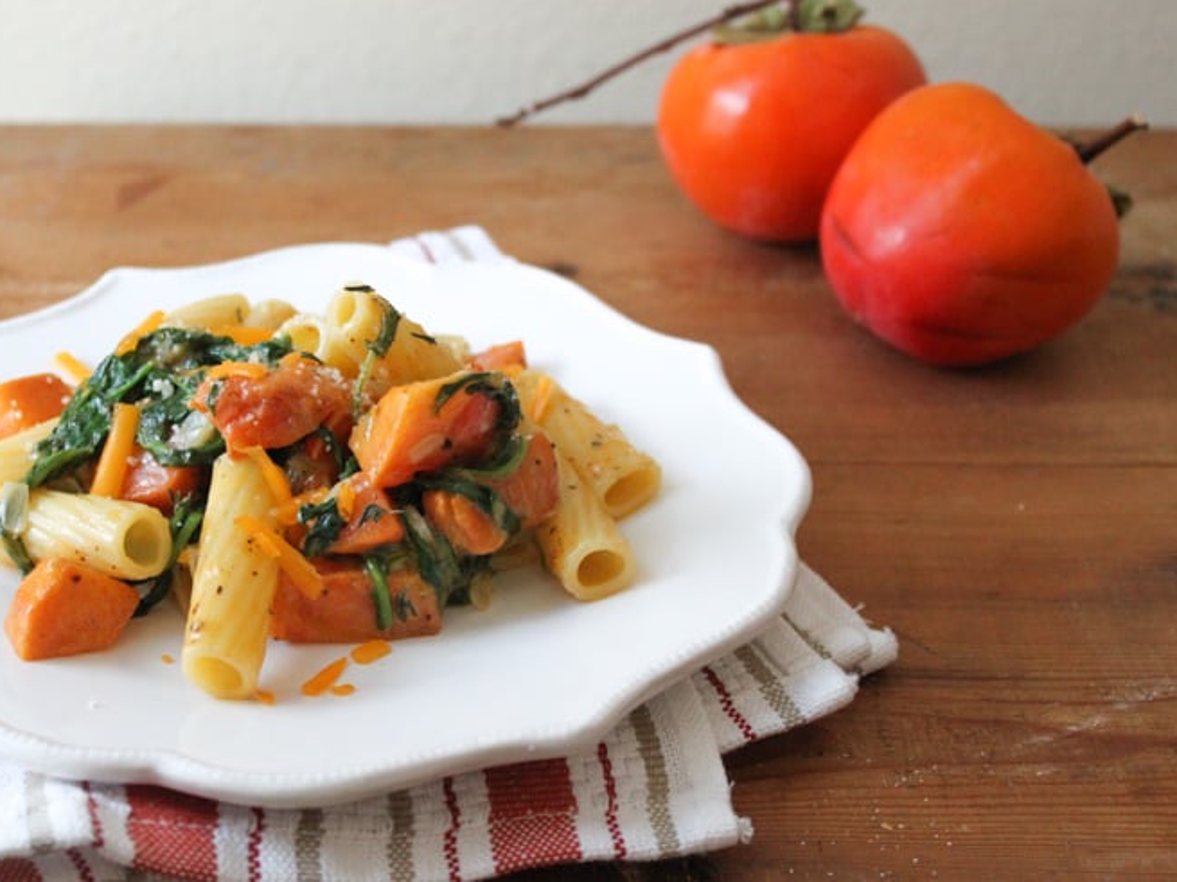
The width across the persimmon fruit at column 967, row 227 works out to 7.6 centimetres.
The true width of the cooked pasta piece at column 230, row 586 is 1.8 centimetres.
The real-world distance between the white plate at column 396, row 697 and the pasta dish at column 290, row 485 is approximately 6.5 centimetres.
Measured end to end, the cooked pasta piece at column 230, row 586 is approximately 5.1 centimetres.
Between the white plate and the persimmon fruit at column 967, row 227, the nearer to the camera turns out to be the white plate.
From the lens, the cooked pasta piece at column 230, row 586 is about 47.5 centimetres away.
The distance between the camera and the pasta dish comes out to 50.6 centimetres.
